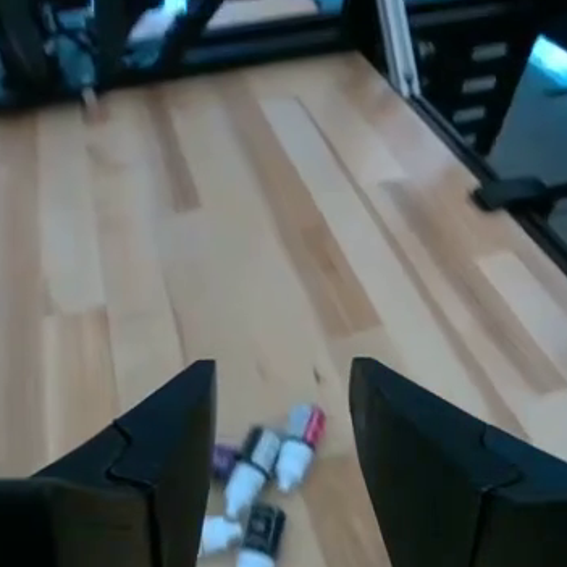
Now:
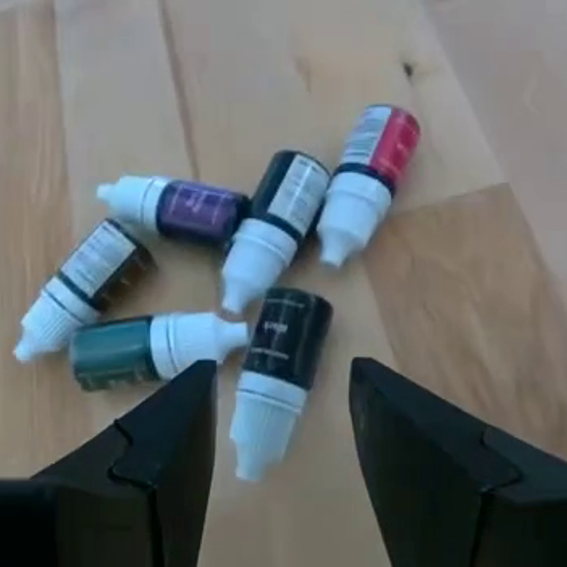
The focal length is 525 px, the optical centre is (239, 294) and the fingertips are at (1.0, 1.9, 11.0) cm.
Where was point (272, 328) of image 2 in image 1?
[255, 525]
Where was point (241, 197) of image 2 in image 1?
[235, 452]
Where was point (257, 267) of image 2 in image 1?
[245, 490]
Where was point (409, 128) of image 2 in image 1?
[320, 417]
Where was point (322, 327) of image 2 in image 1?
[281, 526]
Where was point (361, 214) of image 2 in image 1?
[298, 463]
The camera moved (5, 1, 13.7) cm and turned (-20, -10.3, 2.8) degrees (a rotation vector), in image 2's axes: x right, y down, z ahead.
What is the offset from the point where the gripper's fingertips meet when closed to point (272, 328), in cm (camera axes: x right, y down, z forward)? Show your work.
Same point in image 1: (255, 525)
Lens distortion: small
With the camera's turn undone = (255, 525) rotated by (20, 10.3, -2.8) degrees = (353, 328)
Shift in x = 353 - 272 = 81 px
Pixels from centre = 353 - 239 = 114 px
Depth = (focal length × move right - pixels from centre × move ahead) / shift = (525 × 5 - 114 × 13.7) / 81 = (2625 - 1561.8) / 81 = 1063.2 / 81 = 13.1 cm
Right of the camera = (x - centre x) × depth / focal length = (272 - 239) × 13.1 / 525 = 0.8 cm
Down from the camera = (y - centre y) × depth / focal length = (328 - 294) × 13.1 / 525 = 0.8 cm
From the fingertips = (right, down, depth) - fingertips = (0.8, 0.8, 13.1) - (1.0, 1.9, 11.0) = (-0.2, -1.1, 2.1) cm
Between the fingers? no
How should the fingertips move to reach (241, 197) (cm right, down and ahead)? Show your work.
Same point in image 1: (235, 452)
Lens distortion: small
With the camera's turn undone = (235, 452) rotated by (20, 10.3, -2.8) degrees = (333, 262)
Shift in x = 333 - 241 = 92 px
Pixels from centre = 333 - 239 = 94 px
Depth = (focal length × move right - pixels from centre × move ahead) / shift = (525 × 5 - 94 × 13.7) / 92 = (2625 - 1287.8) / 92 = 1337.2 / 92 = 14.5 cm
Right of the camera = (x - centre x) × depth / focal length = (241 - 239) × 14.5 / 525 = 0.1 cm
Down from the camera = (y - centre y) × depth / focal length = (197 - 294) × 14.5 / 525 = -2.7 cm
From the fingertips = (right, down, depth) - fingertips = (0.1, -2.7, 14.5) - (1.0, 1.9, 11.0) = (-0.9, -4.6, 3.5) cm
Between the fingers? no
